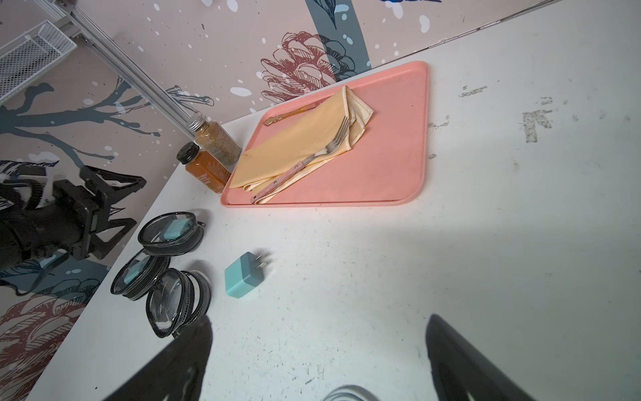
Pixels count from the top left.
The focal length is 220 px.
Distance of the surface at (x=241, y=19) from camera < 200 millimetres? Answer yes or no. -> no
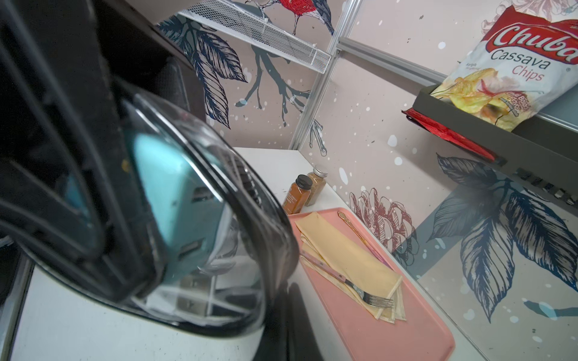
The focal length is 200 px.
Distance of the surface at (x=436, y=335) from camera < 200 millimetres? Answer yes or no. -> no
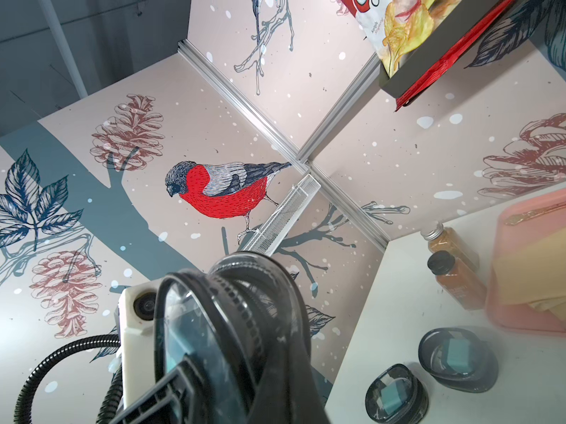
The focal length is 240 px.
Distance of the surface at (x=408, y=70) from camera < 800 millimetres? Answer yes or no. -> yes
